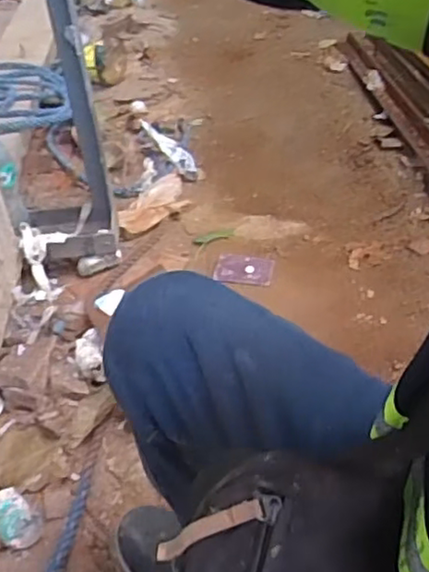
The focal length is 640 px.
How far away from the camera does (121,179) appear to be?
5.792ft

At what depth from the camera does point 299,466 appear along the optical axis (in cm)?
35.8

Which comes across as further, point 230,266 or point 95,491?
point 230,266

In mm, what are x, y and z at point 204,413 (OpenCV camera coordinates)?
(-8, 100, 505)

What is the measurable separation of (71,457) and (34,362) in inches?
7.79

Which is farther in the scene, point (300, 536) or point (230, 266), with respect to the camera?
point (230, 266)

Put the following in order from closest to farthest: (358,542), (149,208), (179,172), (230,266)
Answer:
(358,542), (230,266), (149,208), (179,172)

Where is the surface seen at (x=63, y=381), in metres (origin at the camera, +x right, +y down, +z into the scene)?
(-0.266, 0.168, 1.146)

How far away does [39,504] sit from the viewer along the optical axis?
98.5 cm

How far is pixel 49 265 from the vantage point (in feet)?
4.778

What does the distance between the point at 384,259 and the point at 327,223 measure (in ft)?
0.656

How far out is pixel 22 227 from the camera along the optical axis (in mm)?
1382

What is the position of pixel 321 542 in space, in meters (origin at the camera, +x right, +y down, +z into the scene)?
(0.057, 0.137, 0.342)

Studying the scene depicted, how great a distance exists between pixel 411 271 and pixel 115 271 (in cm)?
64.0

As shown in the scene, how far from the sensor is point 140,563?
0.812 metres

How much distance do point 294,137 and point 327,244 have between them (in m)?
0.558

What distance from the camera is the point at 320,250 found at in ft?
4.737

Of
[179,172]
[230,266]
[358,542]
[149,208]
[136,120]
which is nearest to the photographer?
[358,542]

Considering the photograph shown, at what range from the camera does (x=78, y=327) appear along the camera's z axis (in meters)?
1.267

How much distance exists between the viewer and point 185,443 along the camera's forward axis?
52.7 centimetres

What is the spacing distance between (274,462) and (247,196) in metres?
1.329

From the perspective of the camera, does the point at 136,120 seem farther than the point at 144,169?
Yes

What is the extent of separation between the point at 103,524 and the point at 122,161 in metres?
1.114
